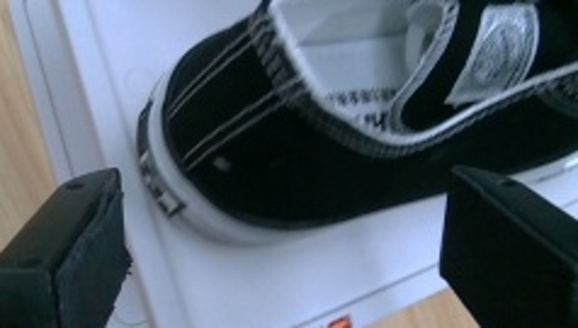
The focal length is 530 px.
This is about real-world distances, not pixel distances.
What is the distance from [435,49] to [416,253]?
8.1 centimetres

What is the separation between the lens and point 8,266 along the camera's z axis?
0.211 ft

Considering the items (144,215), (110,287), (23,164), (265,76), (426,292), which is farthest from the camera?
(23,164)

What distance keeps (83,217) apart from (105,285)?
1.3cm

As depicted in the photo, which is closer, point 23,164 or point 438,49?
point 438,49

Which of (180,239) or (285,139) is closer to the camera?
(285,139)

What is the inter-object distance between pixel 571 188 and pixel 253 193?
0.182 meters

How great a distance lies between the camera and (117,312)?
30.5 cm

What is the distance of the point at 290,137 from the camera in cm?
13.7

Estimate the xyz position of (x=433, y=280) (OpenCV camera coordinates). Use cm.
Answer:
(5.4, 4.4, 20.6)

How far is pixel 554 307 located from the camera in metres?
0.074

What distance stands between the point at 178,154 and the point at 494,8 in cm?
10.6

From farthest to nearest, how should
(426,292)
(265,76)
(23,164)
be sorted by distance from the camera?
(23,164), (426,292), (265,76)

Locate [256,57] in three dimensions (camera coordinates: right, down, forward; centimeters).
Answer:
(-0.8, -2.6, 13.0)

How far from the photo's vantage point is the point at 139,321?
309mm

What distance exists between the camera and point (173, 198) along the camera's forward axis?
0.150 metres

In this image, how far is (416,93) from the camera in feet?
0.549

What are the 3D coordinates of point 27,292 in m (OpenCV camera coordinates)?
(-0.033, 0.016, 0.064)

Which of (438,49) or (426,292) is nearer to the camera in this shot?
(438,49)

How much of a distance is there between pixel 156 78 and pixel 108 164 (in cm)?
3.5

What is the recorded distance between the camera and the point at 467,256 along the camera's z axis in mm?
96

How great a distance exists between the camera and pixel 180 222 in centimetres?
16.4
